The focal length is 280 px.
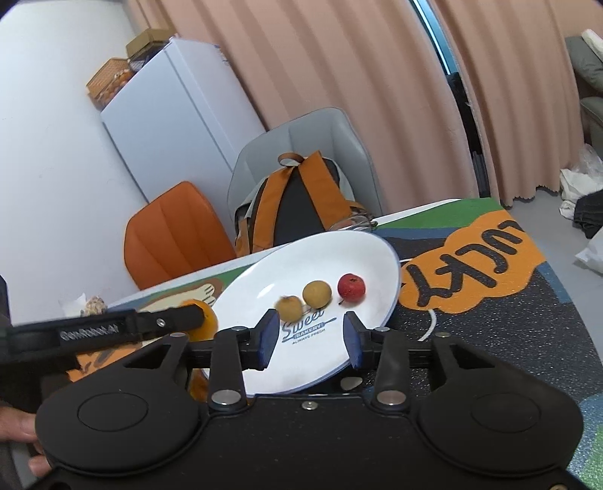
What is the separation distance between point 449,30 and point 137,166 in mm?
1573

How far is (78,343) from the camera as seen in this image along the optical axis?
0.101 m

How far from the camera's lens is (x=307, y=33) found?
106.4cm

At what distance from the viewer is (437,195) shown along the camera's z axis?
4.508 ft

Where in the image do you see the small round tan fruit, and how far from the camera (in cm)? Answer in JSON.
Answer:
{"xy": [317, 294], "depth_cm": 26.2}

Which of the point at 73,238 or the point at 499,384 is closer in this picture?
the point at 499,384

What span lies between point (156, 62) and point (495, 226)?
3.997 feet

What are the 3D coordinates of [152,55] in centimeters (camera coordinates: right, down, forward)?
(-66.5, -81.7, 84.0)

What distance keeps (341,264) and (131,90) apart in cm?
120.2

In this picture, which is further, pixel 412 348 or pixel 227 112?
pixel 227 112

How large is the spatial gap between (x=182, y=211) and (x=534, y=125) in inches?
69.19

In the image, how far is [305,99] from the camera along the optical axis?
4.126 feet

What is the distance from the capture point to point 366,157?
0.627 meters

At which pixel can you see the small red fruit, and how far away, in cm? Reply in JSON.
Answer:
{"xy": [351, 287], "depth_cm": 24.7}

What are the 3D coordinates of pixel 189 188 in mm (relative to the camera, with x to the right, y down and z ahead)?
(-481, -241, 1030)

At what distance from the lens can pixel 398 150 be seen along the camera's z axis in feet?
4.281

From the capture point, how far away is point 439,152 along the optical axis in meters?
1.257

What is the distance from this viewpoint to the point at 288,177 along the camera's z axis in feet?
2.336

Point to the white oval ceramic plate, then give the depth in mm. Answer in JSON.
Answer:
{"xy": [369, 249], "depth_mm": 270}

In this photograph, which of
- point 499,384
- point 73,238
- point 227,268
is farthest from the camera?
point 73,238
